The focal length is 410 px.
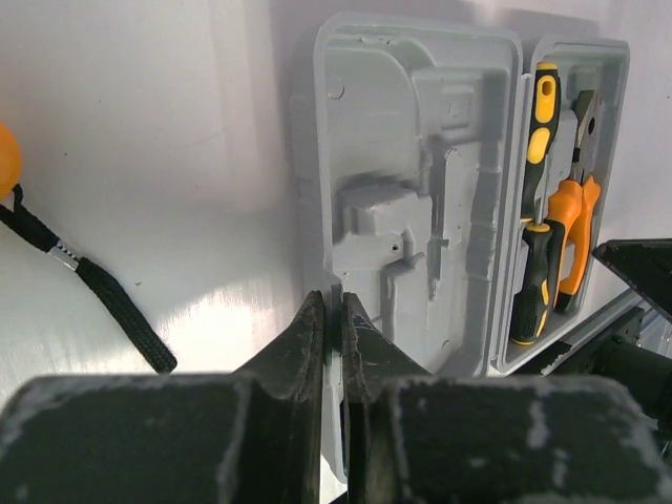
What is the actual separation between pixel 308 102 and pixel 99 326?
0.10m

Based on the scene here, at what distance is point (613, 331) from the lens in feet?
1.44

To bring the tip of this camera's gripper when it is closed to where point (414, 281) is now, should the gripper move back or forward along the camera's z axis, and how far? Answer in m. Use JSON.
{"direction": "forward", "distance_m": 0.048}

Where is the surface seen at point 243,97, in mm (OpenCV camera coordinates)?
(-33, -53, 140)

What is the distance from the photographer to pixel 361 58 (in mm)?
159

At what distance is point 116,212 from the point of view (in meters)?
0.13

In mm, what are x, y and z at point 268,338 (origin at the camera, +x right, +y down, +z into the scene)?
(-30, 37, 174)

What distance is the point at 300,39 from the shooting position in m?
0.14

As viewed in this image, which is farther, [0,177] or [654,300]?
[654,300]

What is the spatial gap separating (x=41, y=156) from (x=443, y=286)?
0.19 m

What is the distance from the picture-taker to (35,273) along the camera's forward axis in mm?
117

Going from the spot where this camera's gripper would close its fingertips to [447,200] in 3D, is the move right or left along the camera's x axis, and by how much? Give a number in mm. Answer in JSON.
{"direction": "right", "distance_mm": 56}

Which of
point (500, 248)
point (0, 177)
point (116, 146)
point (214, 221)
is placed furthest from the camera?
point (500, 248)

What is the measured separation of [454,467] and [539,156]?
236mm

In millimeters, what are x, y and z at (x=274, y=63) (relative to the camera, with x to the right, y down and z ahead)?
(-23, -66, 142)

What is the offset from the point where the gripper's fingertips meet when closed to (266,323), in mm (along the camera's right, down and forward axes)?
(-28, 11, 22)

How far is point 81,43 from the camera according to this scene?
0.359ft

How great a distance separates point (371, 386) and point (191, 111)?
0.11 metres

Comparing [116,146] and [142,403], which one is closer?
[142,403]

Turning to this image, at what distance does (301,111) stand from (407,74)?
0.194 feet

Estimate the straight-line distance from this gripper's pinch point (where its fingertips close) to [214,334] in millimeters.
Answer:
49

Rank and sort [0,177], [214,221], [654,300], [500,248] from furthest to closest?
1. [654,300]
2. [500,248]
3. [214,221]
4. [0,177]

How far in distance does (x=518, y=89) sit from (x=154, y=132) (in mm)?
164

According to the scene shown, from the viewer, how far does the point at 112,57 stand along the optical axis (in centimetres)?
11.5

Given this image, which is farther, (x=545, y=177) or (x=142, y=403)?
(x=545, y=177)

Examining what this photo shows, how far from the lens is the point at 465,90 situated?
19.4 centimetres

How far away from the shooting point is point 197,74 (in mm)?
129
